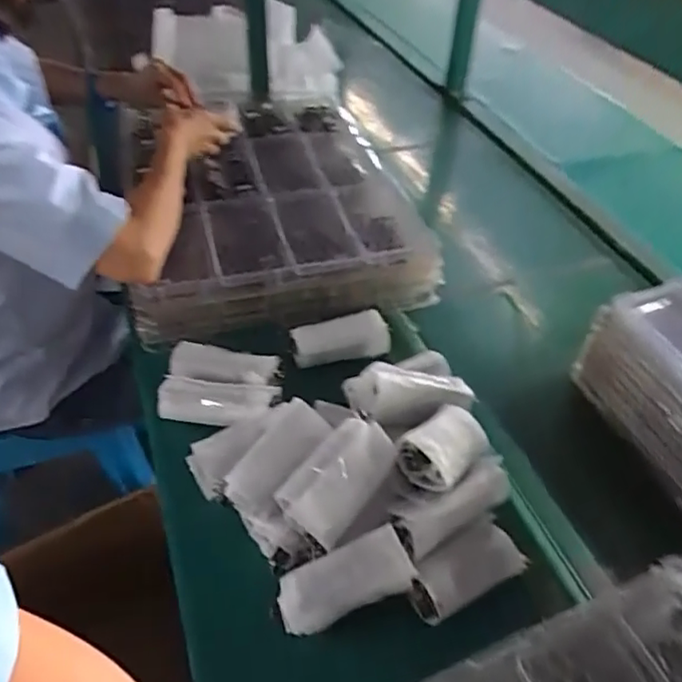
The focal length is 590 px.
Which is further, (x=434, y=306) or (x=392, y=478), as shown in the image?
(x=434, y=306)

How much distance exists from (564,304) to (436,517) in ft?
1.914

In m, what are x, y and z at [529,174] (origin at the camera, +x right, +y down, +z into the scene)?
(0.441, -0.391, 1.392)

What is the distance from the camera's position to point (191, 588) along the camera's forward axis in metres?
0.631

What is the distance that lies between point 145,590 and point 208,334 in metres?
0.481

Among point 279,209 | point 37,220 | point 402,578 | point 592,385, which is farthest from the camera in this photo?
point 279,209

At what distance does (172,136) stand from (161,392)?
38.8cm

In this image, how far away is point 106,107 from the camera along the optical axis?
0.927 m

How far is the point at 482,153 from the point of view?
4.461 feet

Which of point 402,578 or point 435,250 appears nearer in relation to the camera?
point 402,578

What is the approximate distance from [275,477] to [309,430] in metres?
0.055

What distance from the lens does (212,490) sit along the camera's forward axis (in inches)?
22.92

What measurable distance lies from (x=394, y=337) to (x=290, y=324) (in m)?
0.136

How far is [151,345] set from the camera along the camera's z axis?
0.736 m

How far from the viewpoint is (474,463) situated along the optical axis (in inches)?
22.80

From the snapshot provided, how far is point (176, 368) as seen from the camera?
0.697m

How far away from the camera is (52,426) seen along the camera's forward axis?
3.089 feet

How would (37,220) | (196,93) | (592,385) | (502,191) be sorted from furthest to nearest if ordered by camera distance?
(502,191) > (196,93) > (592,385) > (37,220)

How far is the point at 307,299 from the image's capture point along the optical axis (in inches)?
30.22

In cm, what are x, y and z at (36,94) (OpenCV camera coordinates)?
(-39.0, -31.5, 75.9)

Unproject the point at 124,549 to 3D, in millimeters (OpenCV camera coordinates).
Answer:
(-360, 347, 989)
